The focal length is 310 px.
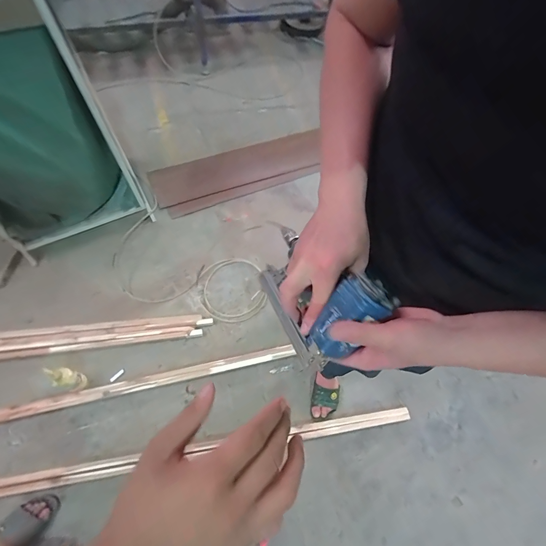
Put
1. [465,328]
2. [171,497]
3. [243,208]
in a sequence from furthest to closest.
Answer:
[243,208] > [465,328] > [171,497]

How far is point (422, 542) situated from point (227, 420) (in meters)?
0.770

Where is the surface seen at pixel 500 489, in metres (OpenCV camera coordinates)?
(0.823, 0.786, 1.110)

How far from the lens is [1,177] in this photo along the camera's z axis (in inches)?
45.40

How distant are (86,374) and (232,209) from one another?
0.994m

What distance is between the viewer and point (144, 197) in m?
1.507

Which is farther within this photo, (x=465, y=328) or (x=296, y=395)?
(x=296, y=395)

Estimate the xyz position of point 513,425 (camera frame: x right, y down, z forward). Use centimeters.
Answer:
(93.2, 59.2, 118.9)

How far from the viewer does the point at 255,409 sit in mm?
1180

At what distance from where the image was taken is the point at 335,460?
42.66 inches

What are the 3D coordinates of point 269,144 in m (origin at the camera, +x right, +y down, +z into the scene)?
(-0.025, -0.788, 1.884)

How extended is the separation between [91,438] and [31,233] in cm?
88.7

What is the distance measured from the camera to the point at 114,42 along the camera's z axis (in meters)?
2.184

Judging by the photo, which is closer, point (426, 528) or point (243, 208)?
point (426, 528)

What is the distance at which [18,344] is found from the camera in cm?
123.5

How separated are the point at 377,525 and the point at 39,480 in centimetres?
113.7

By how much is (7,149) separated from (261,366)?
122.8 cm

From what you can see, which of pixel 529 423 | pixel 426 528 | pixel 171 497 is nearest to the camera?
pixel 171 497

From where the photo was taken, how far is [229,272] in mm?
1423

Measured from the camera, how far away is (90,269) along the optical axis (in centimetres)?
137.2

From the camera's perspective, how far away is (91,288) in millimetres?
1349

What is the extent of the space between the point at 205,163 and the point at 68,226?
0.779 meters

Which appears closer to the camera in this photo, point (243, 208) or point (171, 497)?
point (171, 497)
